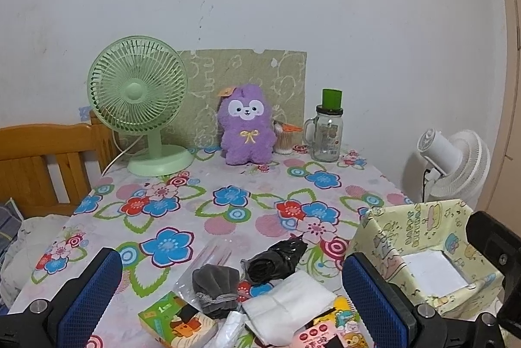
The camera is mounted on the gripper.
Were the green lid at [332, 100] and the green fan at [141, 105] swapped, would the camera then see the green lid at [332, 100] to the left or right of the green fan at [141, 105]? Left.
Would rotating the camera to the left push the wooden headboard at [26, 166] further from the centre of view? No.
If your eyes travel up the frame, which of the green lid at [332, 100] or the grey velvet pouch at [212, 289] is the final one they meet? The green lid.
